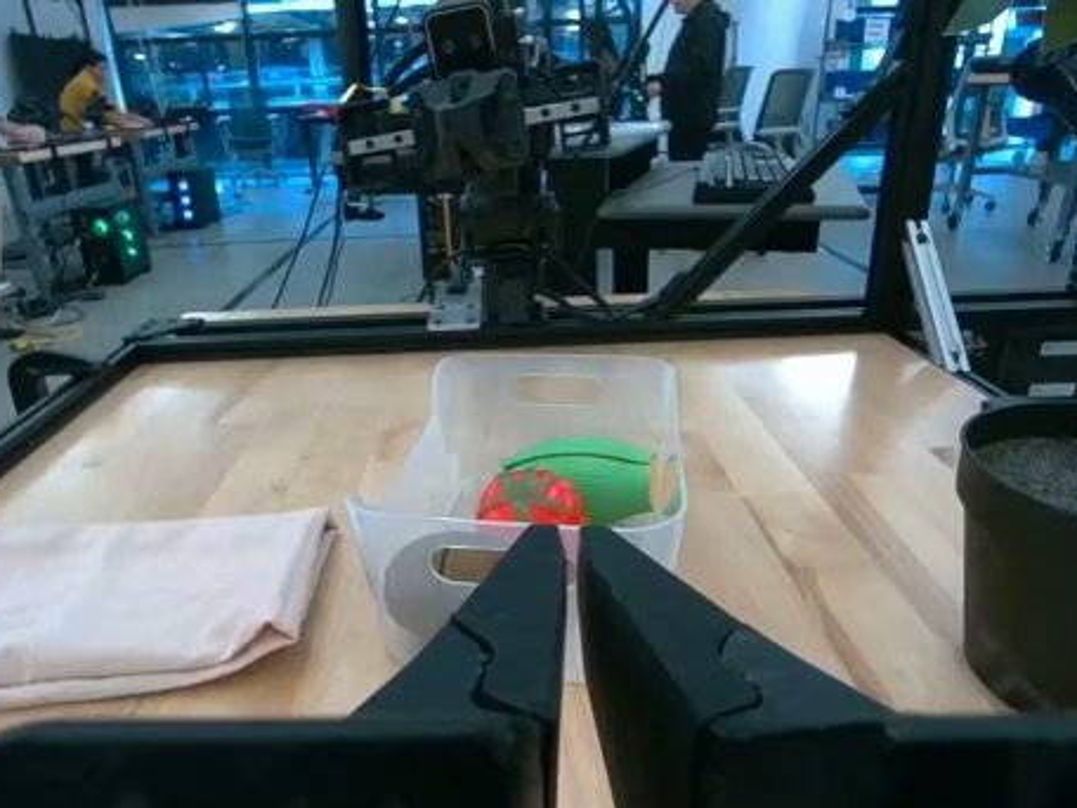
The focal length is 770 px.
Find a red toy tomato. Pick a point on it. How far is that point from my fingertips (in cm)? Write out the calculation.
Where the fingertips would meet: pixel (575, 566), depth ≈ 11.0 cm
Red toy tomato: pixel (527, 497), depth ≈ 37.3 cm
Ahead = object depth − fingertip depth = 37.3 − 11.0 = 26.3 cm
Right of the fingertips ≈ 0.1 cm
Down from the fingertips ≈ 1.2 cm
Distance = √(ahead² + right² + down²) = √(26.3² + 0.1² + 1.2²) = 26.3 cm
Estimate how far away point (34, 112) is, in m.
3.73
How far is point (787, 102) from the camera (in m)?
3.86
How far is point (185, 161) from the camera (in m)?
4.56
